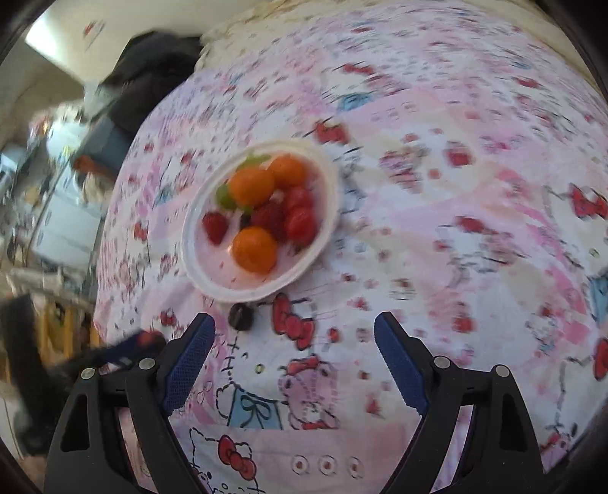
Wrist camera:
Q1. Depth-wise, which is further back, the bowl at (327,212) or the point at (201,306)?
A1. the point at (201,306)

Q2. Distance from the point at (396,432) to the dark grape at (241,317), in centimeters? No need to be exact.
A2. ~16 cm

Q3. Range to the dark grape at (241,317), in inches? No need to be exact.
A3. ~8 in

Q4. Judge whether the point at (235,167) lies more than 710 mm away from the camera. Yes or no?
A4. no

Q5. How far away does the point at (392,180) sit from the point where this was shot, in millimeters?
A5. ~195 mm

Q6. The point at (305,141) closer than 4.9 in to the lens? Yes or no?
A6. no

